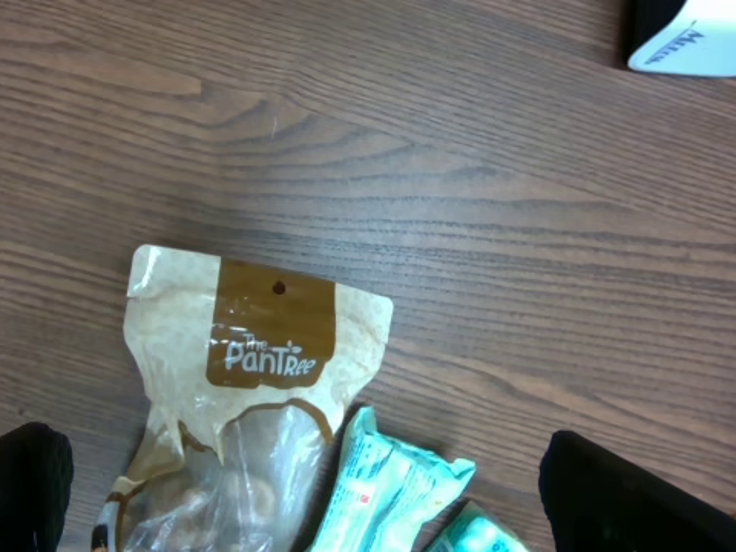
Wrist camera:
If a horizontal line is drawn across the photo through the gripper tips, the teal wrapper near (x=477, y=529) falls below it.
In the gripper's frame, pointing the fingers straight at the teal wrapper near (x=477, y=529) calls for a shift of 10.5 cm right and 19.0 cm down.
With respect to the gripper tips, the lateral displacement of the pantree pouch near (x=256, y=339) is 2.2 cm left.
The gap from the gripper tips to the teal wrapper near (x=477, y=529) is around 25.1 cm.
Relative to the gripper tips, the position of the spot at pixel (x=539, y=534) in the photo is lower.
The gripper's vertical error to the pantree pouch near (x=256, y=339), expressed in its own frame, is 6.8 cm down.
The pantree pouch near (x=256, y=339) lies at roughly 25.4 cm from the camera.
